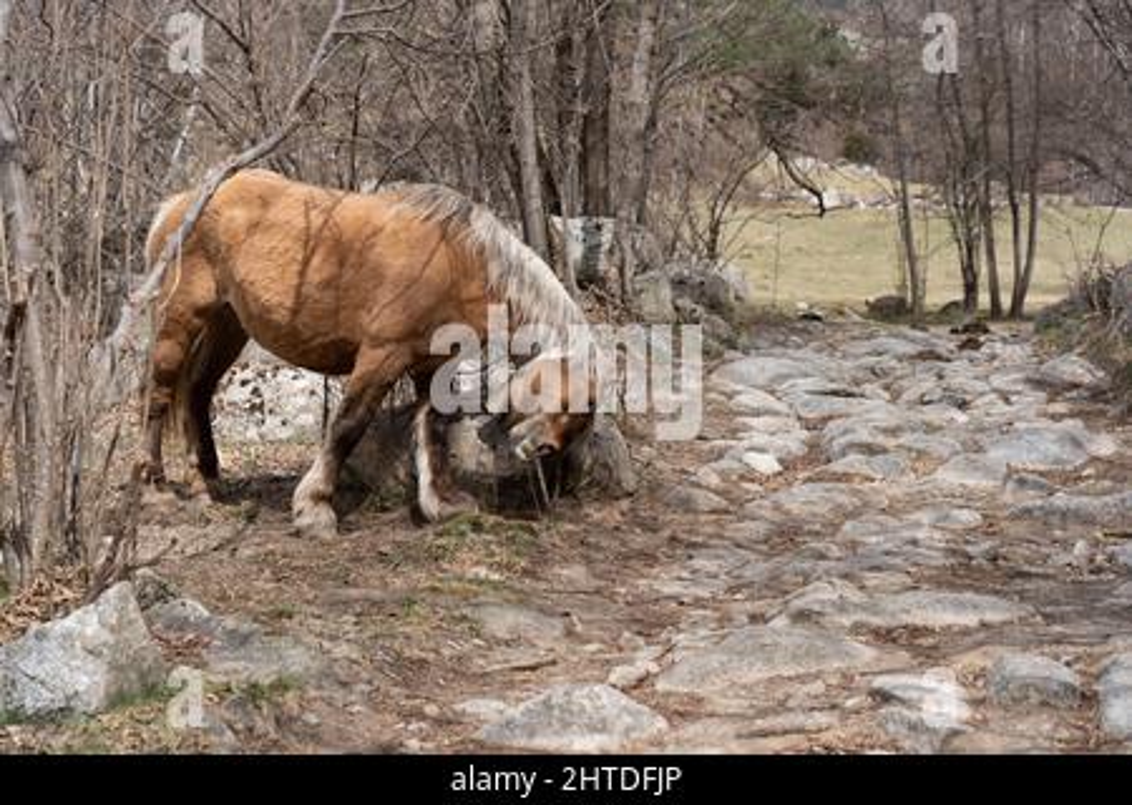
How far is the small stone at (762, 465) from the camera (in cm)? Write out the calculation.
Edges: (743, 462), (782, 466)
Real span ≈ 25.5 cm
Span in the image = √((782 - 743)² + (466 - 462)²) = 39 px
Focal length ≈ 1430 px
Depth = focal length × real span / span in the image = 1430 × 25.5 / 39 = 935.0 cm
